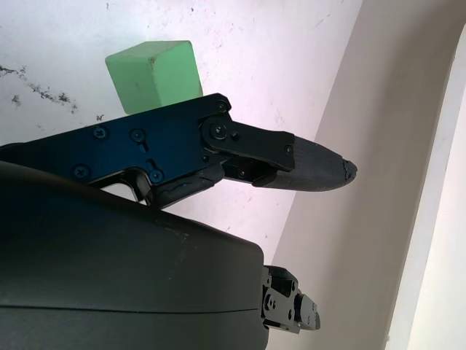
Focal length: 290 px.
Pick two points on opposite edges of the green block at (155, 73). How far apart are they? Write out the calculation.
Real size ≈ 6.8 cm
Edge pixels: (114, 84), (196, 63)
Size in the image = √((196 - 114)² + (84 - 63)²) = 85 px
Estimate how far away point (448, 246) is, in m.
0.681
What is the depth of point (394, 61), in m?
0.914
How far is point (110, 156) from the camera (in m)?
0.077
